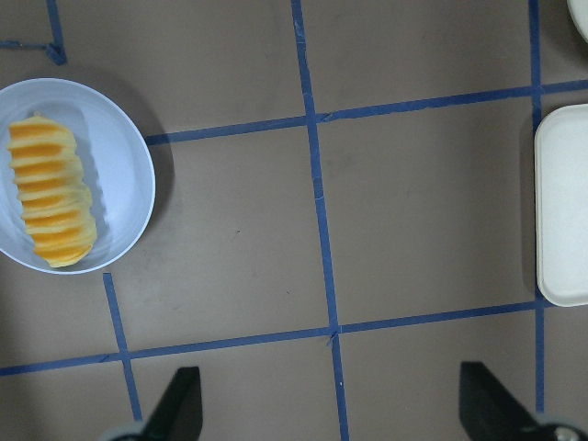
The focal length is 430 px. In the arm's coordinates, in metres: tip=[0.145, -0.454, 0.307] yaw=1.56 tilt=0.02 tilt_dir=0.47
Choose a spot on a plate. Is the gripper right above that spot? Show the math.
Plate: pixel (119, 176)
Spot straight below the gripper: (305, 237)
Error right in the picture ~ -0.196 m
Error up in the picture ~ 0.072 m
Picture right, in the arm's axes = (cos(yaw), sin(yaw)) = (cos(1.56), sin(1.56)) = (0.011, 1.000)
Picture up, in the arm's axes = (-sin(yaw), cos(yaw)) = (-1.000, 0.011)
Move = error right * picture right + error up * picture up = -0.196 * (0.011, 1.000) + 0.072 * (-1.000, 0.011) = (-0.074, -0.195) m
Goal = tip + move = (0.145, -0.454) + (-0.074, -0.195) = (0.071, -0.649) m
Distance to move = sqrt((-0.074)**2 + (-0.195)**2) = 0.209 m
Lined up (within 0.02 m)? 0.209 >= 0.02, so no
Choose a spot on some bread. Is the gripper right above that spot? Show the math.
Bread: pixel (53, 195)
Spot straight below the gripper: (305, 237)
Error right in the picture ~ -0.246 m
Error up in the picture ~ 0.056 m
Picture right, in the arm's axes = (cos(yaw), sin(yaw)) = (cos(1.56), sin(1.56)) = (0.011, 1.000)
Picture up, in the arm's axes = (-sin(yaw), cos(yaw)) = (-1.000, 0.011)
Move = error right * picture right + error up * picture up = -0.246 * (0.011, 1.000) + 0.056 * (-1.000, 0.011) = (-0.059, -0.245) m
Goal = tip + move = (0.145, -0.454) + (-0.059, -0.245) = (0.086, -0.699) m
Distance to move = sqrt((-0.059)**2 + (-0.245)**2) = 0.252 m
Lined up (within 0.02 m)? 0.252 >= 0.02, so no
